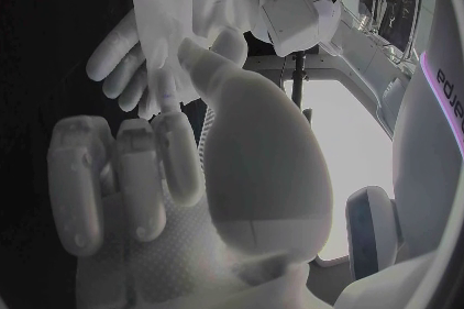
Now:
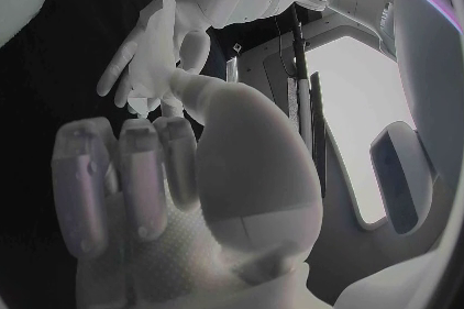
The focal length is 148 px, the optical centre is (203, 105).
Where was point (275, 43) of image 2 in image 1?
[268, 60]
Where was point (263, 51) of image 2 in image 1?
[255, 63]
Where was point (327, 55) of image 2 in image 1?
[314, 91]
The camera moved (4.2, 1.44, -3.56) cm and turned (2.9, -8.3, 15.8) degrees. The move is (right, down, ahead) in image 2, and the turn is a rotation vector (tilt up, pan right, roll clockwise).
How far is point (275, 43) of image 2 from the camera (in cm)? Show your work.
In image 1: (268, 60)
Lens distortion: too large to triangulate
Depth ~ 259.7 cm
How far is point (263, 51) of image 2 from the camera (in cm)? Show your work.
In image 1: (255, 63)
Lens distortion: too large to triangulate
Depth ~ 269.6 cm
